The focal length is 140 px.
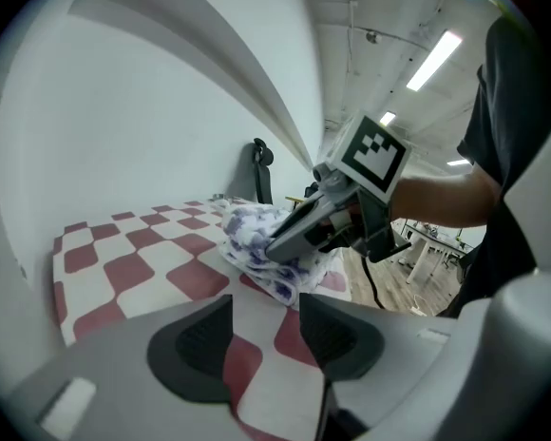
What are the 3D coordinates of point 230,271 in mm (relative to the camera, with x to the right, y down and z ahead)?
(-73, 83, 217)

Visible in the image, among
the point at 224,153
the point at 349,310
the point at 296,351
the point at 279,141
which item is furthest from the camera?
the point at 279,141

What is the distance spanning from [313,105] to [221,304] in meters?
2.67

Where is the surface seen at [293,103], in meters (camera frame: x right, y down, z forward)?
(0.163, -1.021, 1.048)

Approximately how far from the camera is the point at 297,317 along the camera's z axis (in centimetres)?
16.0

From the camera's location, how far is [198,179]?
61.9 cm

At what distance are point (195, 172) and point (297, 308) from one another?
0.67 m

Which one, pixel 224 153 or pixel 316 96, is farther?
pixel 316 96

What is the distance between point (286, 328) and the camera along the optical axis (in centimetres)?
14.2

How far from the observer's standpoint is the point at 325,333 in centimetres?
6.4

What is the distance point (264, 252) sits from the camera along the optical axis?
181 mm

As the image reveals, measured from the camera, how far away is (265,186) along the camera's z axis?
1.07 meters

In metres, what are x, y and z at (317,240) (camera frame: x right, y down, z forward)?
(0.046, 0.022, 0.151)

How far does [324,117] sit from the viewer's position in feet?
11.68

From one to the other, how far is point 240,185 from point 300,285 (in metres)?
0.94

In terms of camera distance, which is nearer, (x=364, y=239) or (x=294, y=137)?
(x=364, y=239)

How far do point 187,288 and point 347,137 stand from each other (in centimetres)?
24.6

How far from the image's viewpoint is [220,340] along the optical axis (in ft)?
0.23

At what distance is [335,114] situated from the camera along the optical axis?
337.8cm

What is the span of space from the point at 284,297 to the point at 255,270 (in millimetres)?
57

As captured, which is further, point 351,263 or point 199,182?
point 351,263

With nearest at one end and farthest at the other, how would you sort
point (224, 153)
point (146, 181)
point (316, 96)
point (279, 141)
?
point (146, 181)
point (224, 153)
point (279, 141)
point (316, 96)

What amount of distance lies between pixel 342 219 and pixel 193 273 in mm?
216
